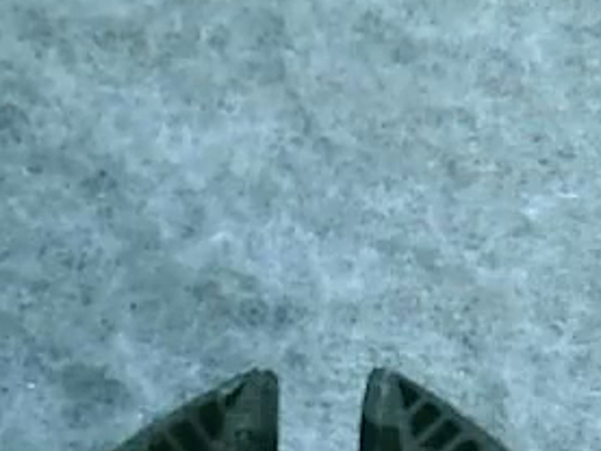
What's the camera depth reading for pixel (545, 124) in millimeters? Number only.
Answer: 158
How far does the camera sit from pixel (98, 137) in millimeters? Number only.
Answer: 147
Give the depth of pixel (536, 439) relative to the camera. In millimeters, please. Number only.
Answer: 148
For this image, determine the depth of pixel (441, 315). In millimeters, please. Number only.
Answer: 150
